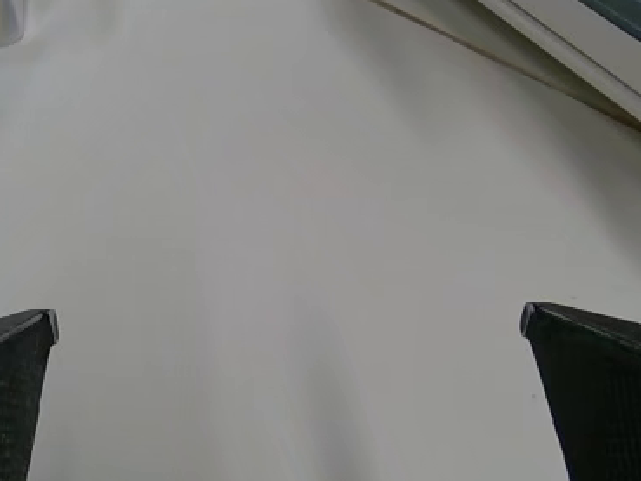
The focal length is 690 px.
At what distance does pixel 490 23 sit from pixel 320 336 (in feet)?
0.720

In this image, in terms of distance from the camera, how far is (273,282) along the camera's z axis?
24.0 centimetres

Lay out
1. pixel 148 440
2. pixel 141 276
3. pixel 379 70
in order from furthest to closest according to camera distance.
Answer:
pixel 379 70 > pixel 141 276 > pixel 148 440

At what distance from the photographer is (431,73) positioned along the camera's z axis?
33.4 cm

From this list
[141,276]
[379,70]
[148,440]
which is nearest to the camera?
[148,440]

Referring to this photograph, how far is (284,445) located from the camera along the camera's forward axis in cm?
19.3

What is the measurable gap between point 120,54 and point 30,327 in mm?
298

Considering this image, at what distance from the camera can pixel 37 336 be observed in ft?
0.297

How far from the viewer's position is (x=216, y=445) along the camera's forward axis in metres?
0.193

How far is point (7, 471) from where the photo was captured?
0.078 metres

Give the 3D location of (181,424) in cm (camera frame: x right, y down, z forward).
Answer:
(-4.1, 5.4, 19.8)

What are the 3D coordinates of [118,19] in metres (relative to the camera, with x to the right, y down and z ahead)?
(-0.114, -0.124, 0.385)

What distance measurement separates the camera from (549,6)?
0.302 metres

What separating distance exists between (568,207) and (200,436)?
0.160 metres

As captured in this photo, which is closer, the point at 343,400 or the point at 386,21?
the point at 343,400

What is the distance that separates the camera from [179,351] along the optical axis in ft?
0.714

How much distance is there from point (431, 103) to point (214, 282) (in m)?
0.139

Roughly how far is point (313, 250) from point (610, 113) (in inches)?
5.89

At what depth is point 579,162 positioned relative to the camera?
0.284m

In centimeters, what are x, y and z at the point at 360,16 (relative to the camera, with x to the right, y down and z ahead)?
(2.1, -12.0, 37.7)

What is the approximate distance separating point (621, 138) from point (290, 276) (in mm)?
153

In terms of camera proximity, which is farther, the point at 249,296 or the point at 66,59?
the point at 66,59

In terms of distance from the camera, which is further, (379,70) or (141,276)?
(379,70)
